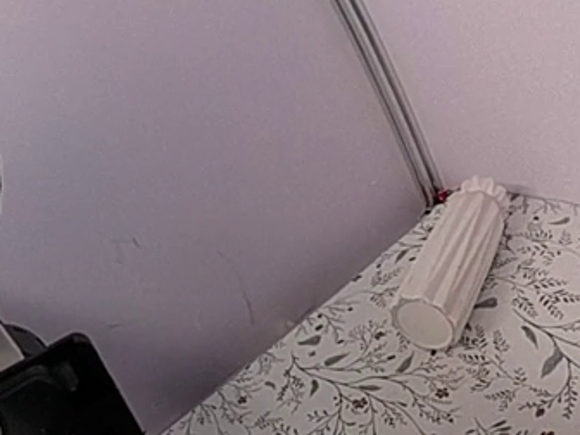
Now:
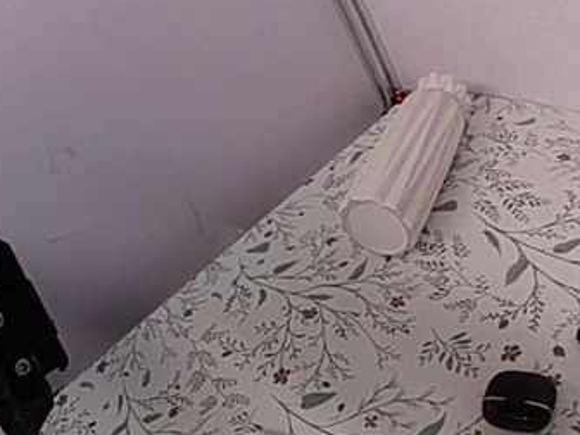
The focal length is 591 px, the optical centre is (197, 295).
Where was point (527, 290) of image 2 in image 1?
[561, 381]
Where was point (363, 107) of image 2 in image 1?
[407, 206]
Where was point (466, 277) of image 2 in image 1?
[506, 369]
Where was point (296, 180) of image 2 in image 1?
[344, 276]
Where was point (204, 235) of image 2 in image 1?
[256, 326]
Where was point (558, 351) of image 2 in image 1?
out of view
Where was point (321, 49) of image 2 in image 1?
[370, 150]
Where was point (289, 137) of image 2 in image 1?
[338, 234]
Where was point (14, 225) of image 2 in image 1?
[79, 309]
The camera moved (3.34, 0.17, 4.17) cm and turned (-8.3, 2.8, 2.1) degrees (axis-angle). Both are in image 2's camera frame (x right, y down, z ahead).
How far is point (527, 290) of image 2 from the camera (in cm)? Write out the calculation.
Same point in image 1: (561, 381)
Lens distortion: too large to triangulate
Estimated depth ≈ 44.4 cm
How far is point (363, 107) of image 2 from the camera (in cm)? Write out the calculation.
Same point in image 1: (407, 206)
Lens distortion: too large to triangulate
Estimated depth ≈ 84.0 cm
